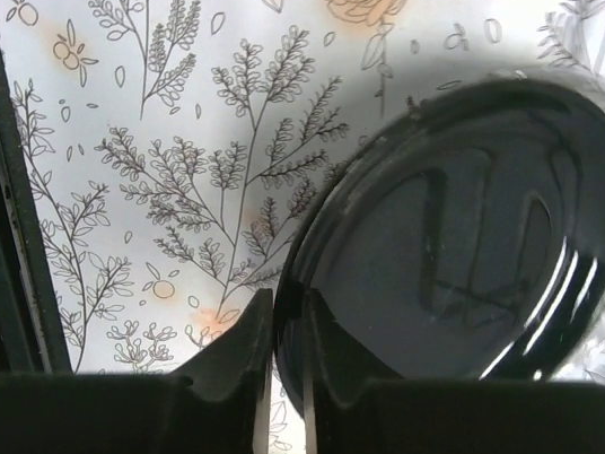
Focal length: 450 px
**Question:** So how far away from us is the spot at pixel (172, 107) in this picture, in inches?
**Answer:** Looks like 6.0 in.

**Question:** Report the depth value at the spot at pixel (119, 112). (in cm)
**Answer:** It's 15.2 cm away.

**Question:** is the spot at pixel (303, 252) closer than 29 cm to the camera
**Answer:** yes

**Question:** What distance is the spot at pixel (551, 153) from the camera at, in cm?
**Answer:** The camera is 16.9 cm from the spot at pixel (551, 153).

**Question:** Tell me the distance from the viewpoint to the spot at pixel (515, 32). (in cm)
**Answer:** 15.5 cm from the camera.

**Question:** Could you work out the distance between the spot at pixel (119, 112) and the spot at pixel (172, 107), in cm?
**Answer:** About 1.8 cm apart.

